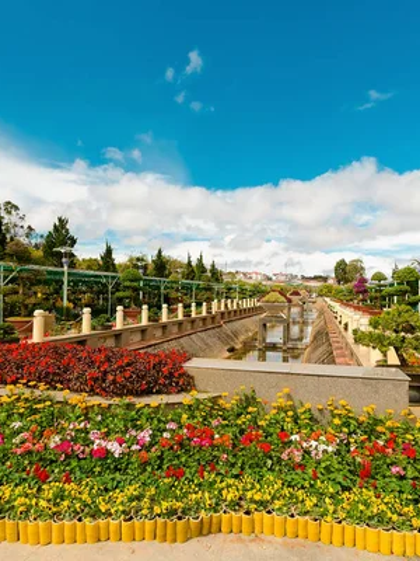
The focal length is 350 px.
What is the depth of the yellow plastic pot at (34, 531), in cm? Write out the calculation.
Opposite edges: (32, 521), (33, 544)
True span: about 16.4 cm
Span in pixels = sqrt((33 - 32)^2 + (544 - 521)^2) = 23 px
Depth = focal length * true span / span in pixels = 350 * 16.4 / 23 = 249.6 cm
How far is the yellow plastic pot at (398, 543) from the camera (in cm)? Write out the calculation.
Opposite edges: (397, 531), (398, 556)
True span: about 16.4 cm
Span in pixels = sqrt((398 - 397)^2 + (556 - 531)^2) = 25 px
Depth = focal length * true span / span in pixels = 350 * 16.4 / 25 = 229.6 cm
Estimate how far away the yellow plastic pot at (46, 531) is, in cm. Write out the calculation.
Opposite edges: (45, 521), (45, 545)
True span: about 16.6 cm
Span in pixels = 545 - 521 = 24 px
Depth = focal length * true span / span in pixels = 350 * 16.6 / 24 = 242.1 cm
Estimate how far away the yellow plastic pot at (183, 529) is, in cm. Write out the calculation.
Opposite edges: (183, 519), (183, 542)
True span: about 15.9 cm
Span in pixels = 542 - 519 = 23 px
Depth = focal length * true span / span in pixels = 350 * 15.9 / 23 = 242.0 cm
